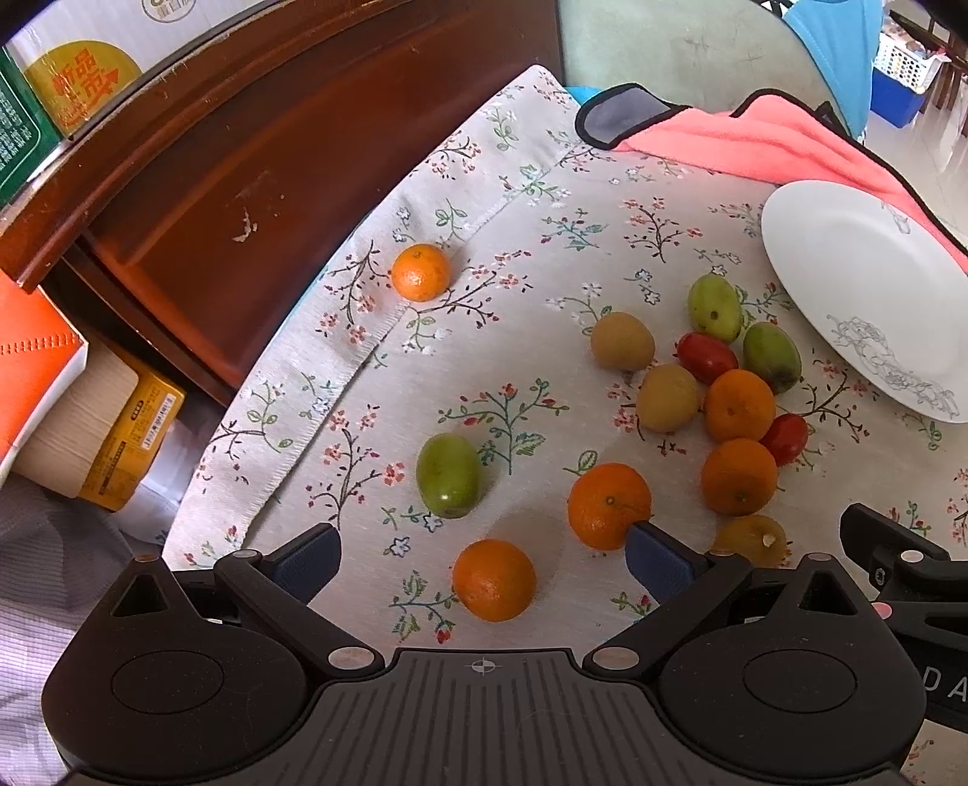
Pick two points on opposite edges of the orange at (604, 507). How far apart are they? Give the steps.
Physical size ≈ 3.3 cm
Opposite edges: (577, 536), (638, 473)
Apparent size = √((638 − 577)² + (536 − 473)²) = 88 px
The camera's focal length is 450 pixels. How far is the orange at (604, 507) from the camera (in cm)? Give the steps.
Depth = focal length × physical size ÷ apparent size = 450 × 3.3 ÷ 88 = 16.9 cm
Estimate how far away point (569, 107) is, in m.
0.324
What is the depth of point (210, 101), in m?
0.128
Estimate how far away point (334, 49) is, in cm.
17.2
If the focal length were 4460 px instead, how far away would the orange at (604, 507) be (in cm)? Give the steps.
Depth = focal length × physical size ÷ apparent size = 4460 × 3.3 ÷ 88 = 167.2 cm
